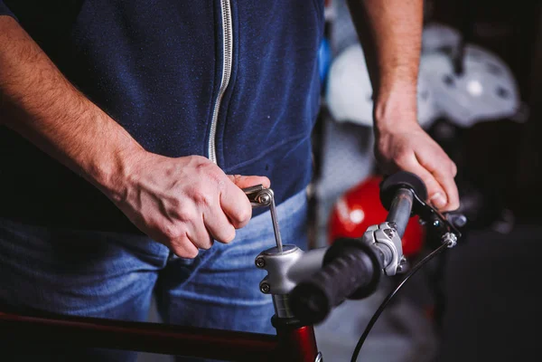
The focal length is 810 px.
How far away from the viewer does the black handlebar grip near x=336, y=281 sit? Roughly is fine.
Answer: 67 centimeters
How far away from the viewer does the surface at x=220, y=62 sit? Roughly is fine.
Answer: 92 centimeters
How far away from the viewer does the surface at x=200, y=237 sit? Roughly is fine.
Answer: 81 centimeters
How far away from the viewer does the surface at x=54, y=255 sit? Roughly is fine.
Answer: 96 centimeters
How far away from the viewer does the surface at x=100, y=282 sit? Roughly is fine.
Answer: 98 centimeters
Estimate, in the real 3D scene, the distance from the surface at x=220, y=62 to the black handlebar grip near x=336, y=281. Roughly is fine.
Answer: 35 centimeters
